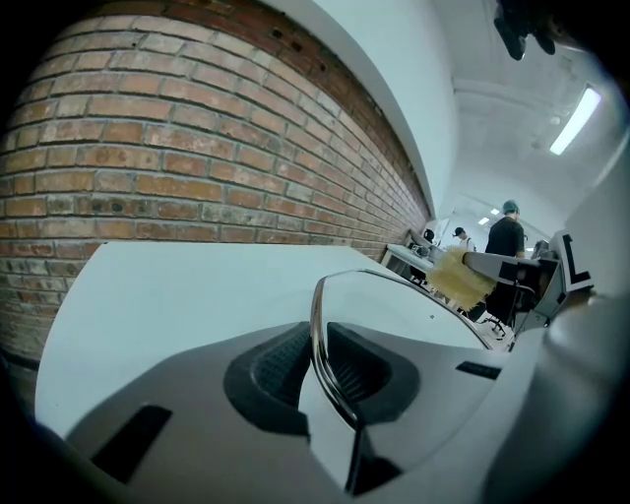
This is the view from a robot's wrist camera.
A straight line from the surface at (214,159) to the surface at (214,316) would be 37.4 cm long.
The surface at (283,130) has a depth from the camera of 37.3 cm.
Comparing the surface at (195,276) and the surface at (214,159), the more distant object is the surface at (214,159).
